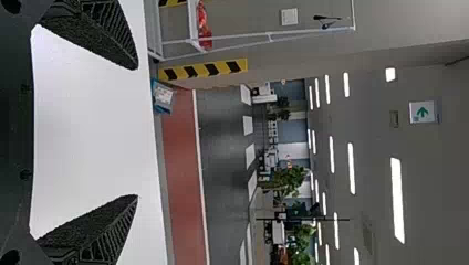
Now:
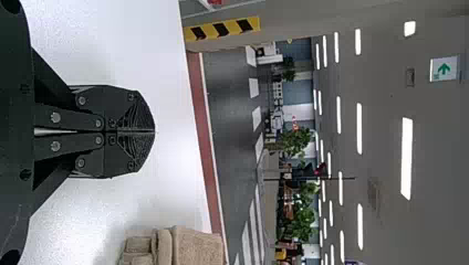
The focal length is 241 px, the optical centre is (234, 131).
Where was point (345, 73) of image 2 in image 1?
[336, 113]
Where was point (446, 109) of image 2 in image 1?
[429, 150]
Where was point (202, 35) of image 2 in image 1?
[195, 74]
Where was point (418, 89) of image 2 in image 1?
[403, 131]
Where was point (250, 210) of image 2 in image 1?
[240, 253]
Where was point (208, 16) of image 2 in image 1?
[200, 57]
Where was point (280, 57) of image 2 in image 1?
[274, 97]
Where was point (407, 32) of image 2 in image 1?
[389, 77]
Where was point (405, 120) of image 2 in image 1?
[393, 161]
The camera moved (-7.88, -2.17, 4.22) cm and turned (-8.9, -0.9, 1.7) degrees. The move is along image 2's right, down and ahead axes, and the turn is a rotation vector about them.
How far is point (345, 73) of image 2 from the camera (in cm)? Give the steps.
Same point in image 1: (336, 113)
Lens distortion: small
Corrected for the turn = (336, 113) rotated by (8.9, 0.9, -1.7) degrees = (342, 71)
Parallax in x = 342 - 345 = -3 px, too small to triangulate
Depth ≈ 693.2 cm
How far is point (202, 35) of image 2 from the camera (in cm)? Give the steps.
Same point in image 1: (195, 74)
Lens distortion: small
Corrected for the turn = (195, 74) rotated by (8.9, 0.9, -1.7) degrees = (195, 34)
Parallax in x = 195 - 202 = -7 px, too small to triangulate
Depth ≈ 194.1 cm
